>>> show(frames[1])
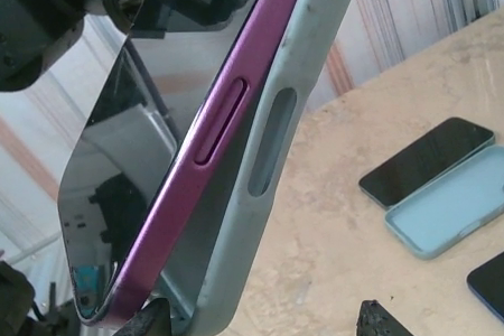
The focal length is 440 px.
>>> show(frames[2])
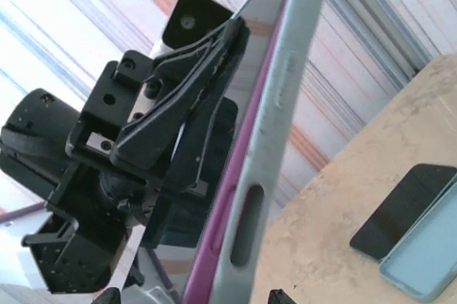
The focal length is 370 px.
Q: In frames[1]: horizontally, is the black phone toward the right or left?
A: right
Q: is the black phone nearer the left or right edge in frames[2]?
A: right
